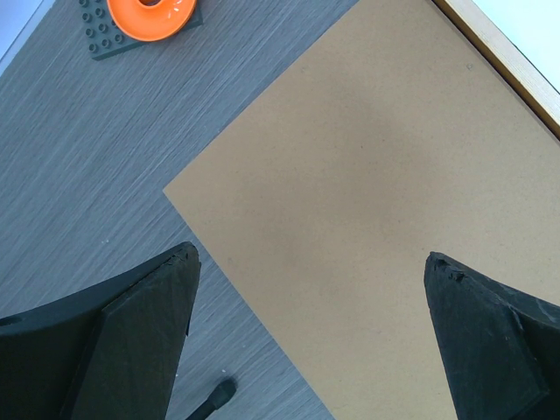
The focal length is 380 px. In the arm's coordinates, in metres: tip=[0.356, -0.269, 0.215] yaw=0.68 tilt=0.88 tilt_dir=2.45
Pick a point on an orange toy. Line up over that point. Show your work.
Orange toy: at (148, 22)
Spot straight below the gripper: (365, 227)
Offset right in the image ~ -0.201 m
Offset up in the image ~ 0.195 m
Image right, in the arm's axes = (cos(yaw), sin(yaw)) = (cos(0.68), sin(0.68)) = (0.778, 0.629)
Image up, in the arm's axes = (-sin(yaw), cos(yaw)) = (-0.629, 0.778)
Move = offset right * image right + offset up * image up = -0.201 * (0.778, 0.629) + 0.195 * (-0.629, 0.778) = (-0.279, 0.025) m
Goal = tip + move = (0.356, -0.269) + (-0.279, 0.025) = (0.077, -0.244) m
Distance to move = sqrt((-0.279)**2 + 0.025**2) = 0.280 m
Already lined up (within 0.02 m)? 0.280 >= 0.02, so no
